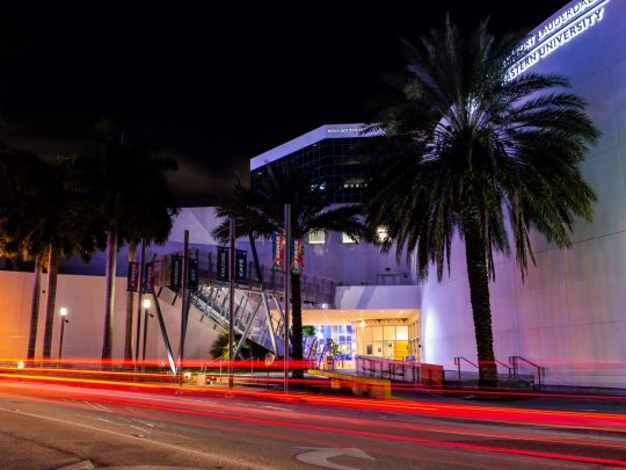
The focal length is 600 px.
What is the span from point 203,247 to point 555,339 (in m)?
37.3

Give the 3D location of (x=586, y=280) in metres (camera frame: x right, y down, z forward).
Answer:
(10.66, 1.77, 24.04)

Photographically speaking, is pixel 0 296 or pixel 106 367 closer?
pixel 106 367

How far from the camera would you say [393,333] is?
54.3m

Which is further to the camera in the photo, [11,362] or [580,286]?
[11,362]

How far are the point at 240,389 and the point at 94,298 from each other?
2314 cm

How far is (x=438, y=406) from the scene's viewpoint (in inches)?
728

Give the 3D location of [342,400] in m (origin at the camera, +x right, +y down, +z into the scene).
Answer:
(1.03, 5.83, 21.10)

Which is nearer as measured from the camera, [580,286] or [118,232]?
[580,286]

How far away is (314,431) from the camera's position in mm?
12054

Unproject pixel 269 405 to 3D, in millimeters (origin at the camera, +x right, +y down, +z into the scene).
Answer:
(-1394, 5443, 19013)

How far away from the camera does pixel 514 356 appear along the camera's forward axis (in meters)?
27.5

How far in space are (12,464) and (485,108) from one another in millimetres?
19344

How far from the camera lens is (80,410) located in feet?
50.0

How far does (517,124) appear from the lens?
81.5 ft

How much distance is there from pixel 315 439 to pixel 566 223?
15784 millimetres

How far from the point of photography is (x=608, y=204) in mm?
23319

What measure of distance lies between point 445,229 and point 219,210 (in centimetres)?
1360

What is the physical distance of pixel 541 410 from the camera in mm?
17267

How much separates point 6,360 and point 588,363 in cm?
3560

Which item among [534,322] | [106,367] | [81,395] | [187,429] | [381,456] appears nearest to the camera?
[381,456]

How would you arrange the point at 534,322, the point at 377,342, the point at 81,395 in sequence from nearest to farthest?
the point at 81,395 < the point at 534,322 < the point at 377,342

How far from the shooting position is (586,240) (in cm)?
2423
